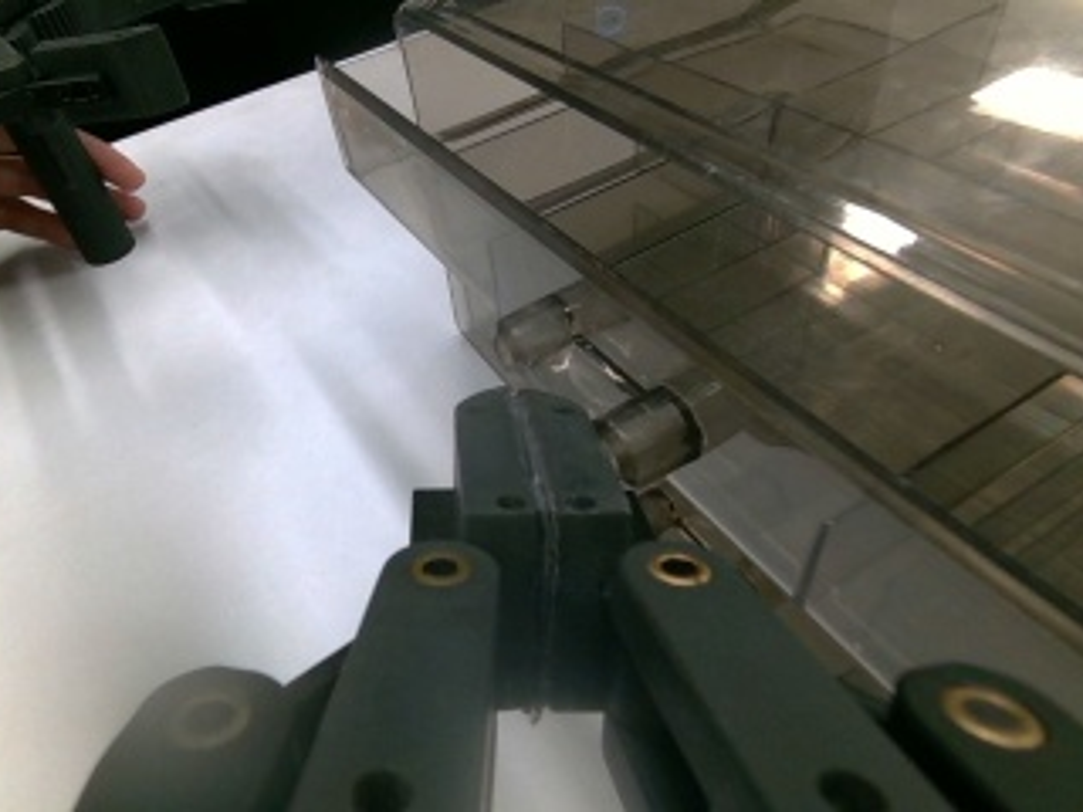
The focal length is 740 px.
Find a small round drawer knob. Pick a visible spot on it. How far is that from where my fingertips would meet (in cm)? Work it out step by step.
Where the fingertips would meet: at (507, 448), depth ≈ 11.2 cm
Small round drawer knob: at (648, 434), depth ≈ 9.4 cm
Ahead = object depth - fingertip depth = 9.4 - 11.2 = -1.8 cm
Right of the fingertips ≈ 1.7 cm
Down from the fingertips ≈ -0.3 cm
Total distance = √(ahead² + right² + down²) = √((-1.8)² + 1.7² + (-0.3)²) = 2.5 cm
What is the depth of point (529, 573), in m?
0.079
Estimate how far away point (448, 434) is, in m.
0.223
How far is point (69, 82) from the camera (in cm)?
21.8
